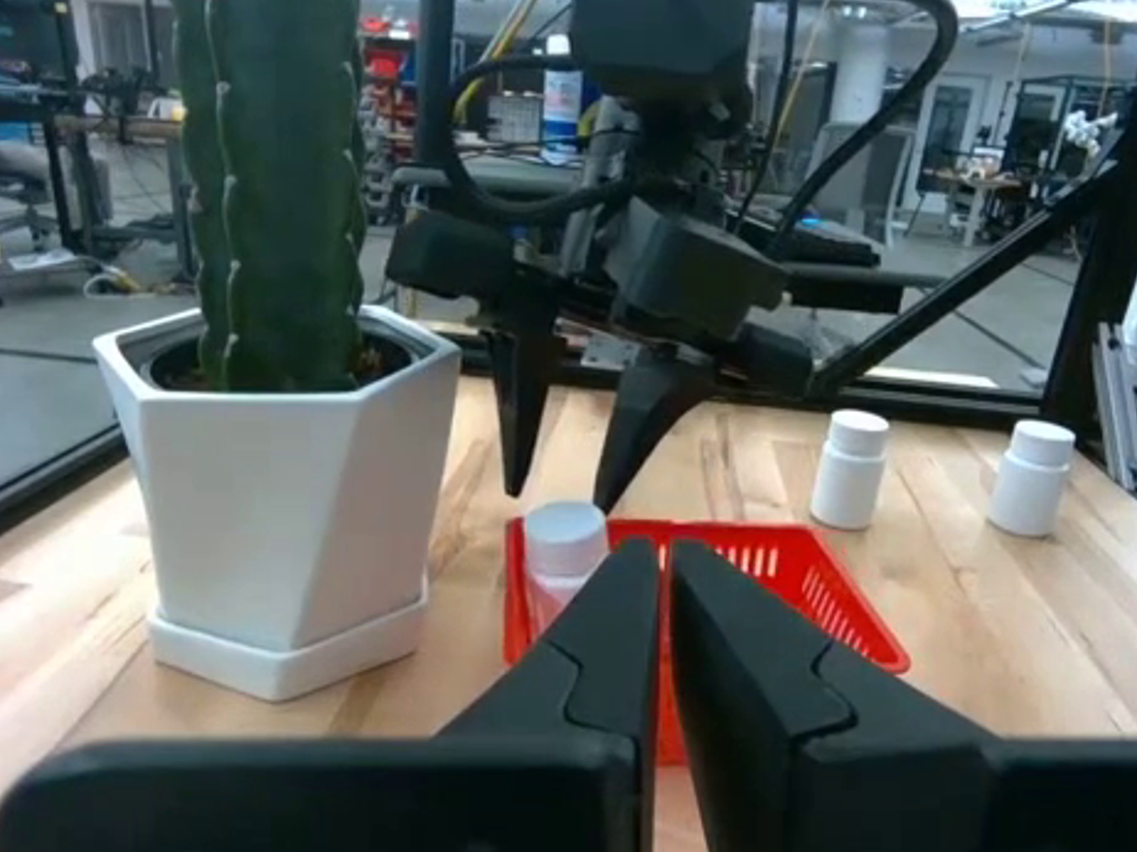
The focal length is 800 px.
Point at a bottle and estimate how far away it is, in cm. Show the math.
Location: (850, 471)
Edge pixels: (838, 528), (864, 412)
Apparent size = √((864 − 838)² + (528 − 412)²) = 119 px
Real size ≈ 8.1 cm
Distance from the camera = focal length × real size / apparent size = 800 × 8.1 / 119 = 54.5 cm
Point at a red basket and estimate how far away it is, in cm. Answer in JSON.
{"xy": [778, 552], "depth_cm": 42.4}
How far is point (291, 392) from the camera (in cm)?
32.6
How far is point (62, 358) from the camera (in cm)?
300.1
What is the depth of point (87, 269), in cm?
365.1
